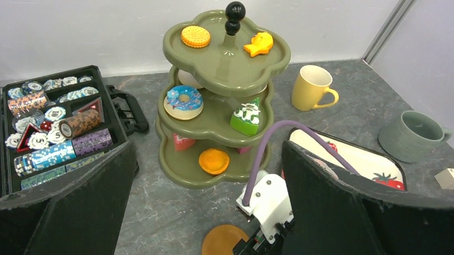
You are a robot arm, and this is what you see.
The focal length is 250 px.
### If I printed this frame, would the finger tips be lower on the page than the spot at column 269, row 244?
no

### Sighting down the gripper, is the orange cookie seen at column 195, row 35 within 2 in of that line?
no

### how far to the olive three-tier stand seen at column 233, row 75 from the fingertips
9.1 in

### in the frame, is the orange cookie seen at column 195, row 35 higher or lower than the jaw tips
higher

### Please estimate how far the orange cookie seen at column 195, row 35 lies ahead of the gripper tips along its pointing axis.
10.9 in

